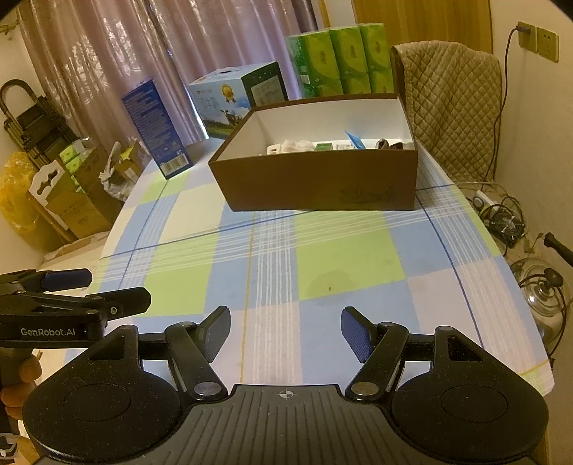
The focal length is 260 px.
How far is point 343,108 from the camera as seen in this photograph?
0.53 meters

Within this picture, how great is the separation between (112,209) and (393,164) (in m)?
1.38

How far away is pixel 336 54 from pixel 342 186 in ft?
1.21

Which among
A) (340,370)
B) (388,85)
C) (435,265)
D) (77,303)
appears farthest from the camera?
(388,85)

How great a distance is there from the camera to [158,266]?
47.9 centimetres

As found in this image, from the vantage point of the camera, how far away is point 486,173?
0.79 metres

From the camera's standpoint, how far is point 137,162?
44.39 inches

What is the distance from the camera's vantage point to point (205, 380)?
6.0 cm

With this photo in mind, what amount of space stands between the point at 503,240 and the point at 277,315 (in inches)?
29.90

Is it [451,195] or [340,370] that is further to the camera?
[451,195]

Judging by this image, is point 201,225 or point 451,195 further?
point 201,225

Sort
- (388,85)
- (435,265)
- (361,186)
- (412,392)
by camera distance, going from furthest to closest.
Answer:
(388,85) → (361,186) → (435,265) → (412,392)

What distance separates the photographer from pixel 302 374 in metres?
0.29

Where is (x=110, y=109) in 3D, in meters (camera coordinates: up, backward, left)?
(0.939, -1.356, 1.191)

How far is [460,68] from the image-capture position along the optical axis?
562 mm

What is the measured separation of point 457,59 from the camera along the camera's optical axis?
0.54m

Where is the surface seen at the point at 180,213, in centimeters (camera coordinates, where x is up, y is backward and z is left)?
(7.7, -57.2, 23.8)

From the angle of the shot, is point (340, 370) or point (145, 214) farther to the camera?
point (145, 214)

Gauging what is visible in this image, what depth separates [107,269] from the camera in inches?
20.49

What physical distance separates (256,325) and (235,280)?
0.298 feet

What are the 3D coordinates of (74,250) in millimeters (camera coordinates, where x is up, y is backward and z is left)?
(-17, -1168, 1192)

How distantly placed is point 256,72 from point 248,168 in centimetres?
30.4

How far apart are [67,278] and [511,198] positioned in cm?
117.7
